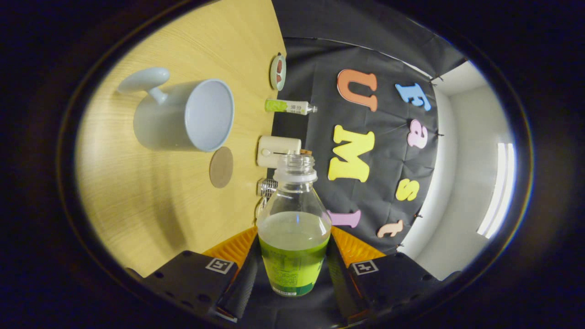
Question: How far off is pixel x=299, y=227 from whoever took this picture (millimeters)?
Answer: Pixel x=299, y=227 sits about 92 mm away.

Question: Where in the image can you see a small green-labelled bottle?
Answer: x=289, y=107

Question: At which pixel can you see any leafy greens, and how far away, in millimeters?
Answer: I don't see the leafy greens anywhere in the frame.

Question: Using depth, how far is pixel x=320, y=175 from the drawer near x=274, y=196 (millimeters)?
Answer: I'd need a view that shows the drawer, and this one doesn't.

